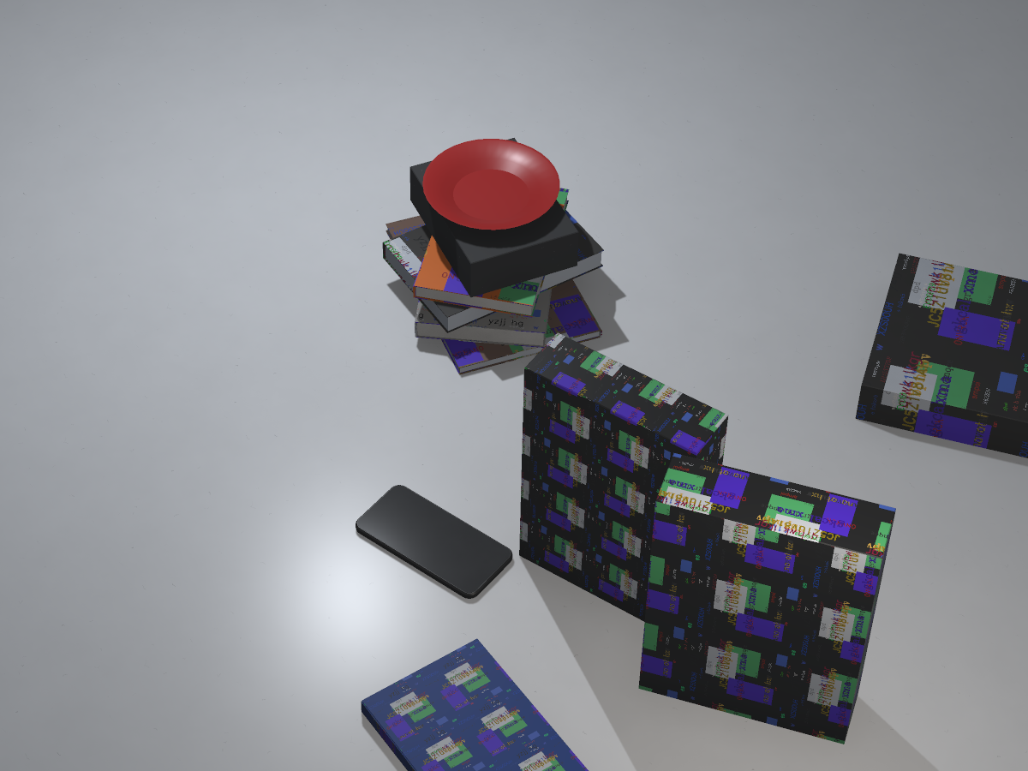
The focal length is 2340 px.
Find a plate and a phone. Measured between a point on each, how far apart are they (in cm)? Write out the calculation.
Plate: at (491, 184), depth ≈ 246.0 cm
Phone: at (434, 541), depth ≈ 227.8 cm
Offset across the image ≈ 36.8 cm
Depth offset = 246.0 − 227.8 = 18.2 cm
Total distance = √(offset across the image² + depth offset²) = √(36.8² + 18.2²) = 41.1 cm
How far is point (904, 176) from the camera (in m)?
2.673
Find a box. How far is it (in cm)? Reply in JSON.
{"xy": [601, 466], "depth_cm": 211.0}
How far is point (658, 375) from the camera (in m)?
2.449
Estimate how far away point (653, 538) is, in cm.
201.2
